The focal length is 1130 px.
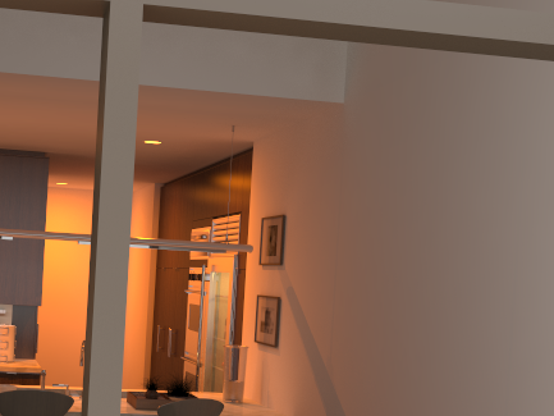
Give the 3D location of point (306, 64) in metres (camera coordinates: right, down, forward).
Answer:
(0.14, -0.71, 5.81)

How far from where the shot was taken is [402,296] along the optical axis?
487cm

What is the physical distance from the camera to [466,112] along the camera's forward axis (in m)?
4.42

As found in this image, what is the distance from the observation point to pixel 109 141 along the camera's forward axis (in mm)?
2188

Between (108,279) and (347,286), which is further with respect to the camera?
(347,286)

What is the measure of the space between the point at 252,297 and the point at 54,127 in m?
1.70

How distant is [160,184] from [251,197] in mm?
3974

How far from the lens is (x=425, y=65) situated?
4.85m

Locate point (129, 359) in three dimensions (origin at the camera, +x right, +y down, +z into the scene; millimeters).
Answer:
(-1608, 1647, 12255)

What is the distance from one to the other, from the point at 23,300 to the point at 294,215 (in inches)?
124

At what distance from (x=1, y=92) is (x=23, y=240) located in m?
2.97

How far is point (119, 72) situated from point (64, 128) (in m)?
5.33

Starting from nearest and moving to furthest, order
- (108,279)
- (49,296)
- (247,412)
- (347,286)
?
(108,279) < (347,286) < (247,412) < (49,296)

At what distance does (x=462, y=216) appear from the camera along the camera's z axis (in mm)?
4367

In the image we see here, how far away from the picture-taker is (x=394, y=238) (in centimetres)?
502

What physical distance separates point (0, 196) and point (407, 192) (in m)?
4.73

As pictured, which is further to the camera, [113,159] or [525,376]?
[525,376]

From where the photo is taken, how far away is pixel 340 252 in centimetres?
570

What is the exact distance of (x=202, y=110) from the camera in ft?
20.8

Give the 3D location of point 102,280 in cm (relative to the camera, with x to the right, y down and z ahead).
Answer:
(-34, 14, 217)

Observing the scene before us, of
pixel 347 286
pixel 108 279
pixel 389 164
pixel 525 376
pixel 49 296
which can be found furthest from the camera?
pixel 49 296

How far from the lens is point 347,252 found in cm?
561

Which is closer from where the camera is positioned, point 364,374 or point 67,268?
point 364,374
